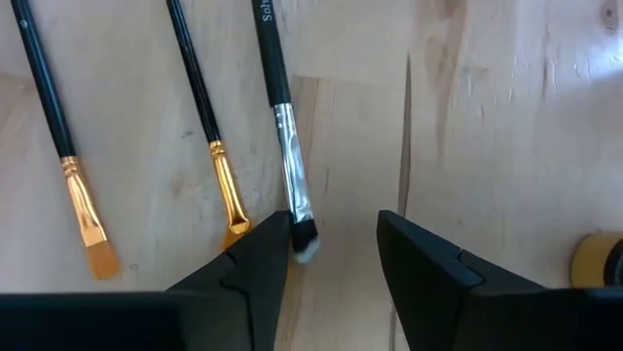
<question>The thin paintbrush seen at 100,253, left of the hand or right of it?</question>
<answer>Left.</answer>
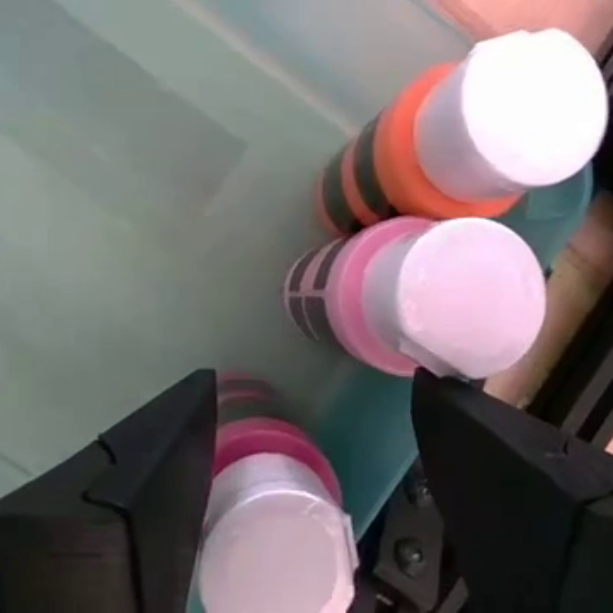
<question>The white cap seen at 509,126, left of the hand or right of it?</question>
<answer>Right.</answer>
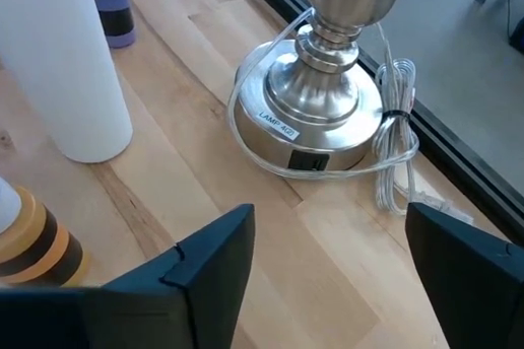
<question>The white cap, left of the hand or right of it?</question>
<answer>Left.</answer>
